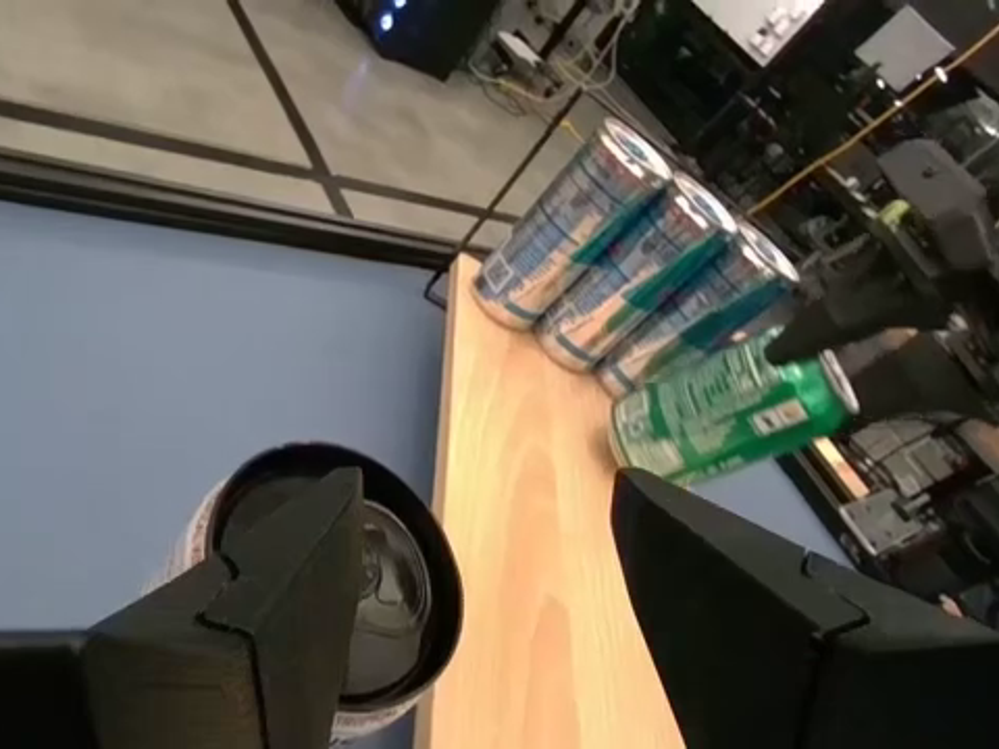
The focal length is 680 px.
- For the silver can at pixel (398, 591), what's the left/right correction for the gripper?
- Roughly 0.6 in left.
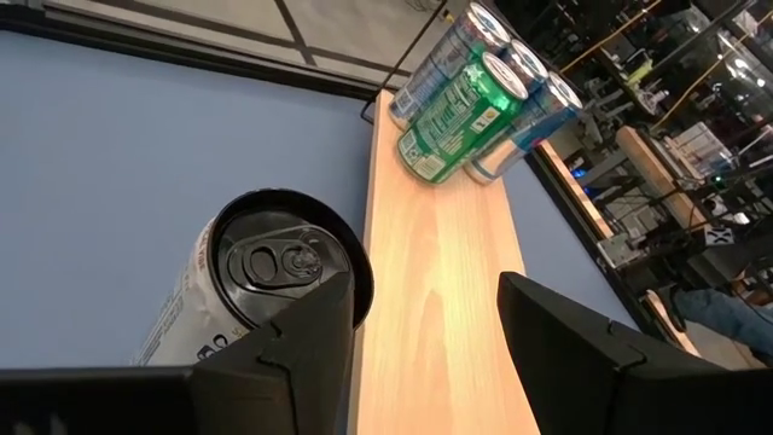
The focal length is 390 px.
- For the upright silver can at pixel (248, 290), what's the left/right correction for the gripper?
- Roughly 1.9 in left.
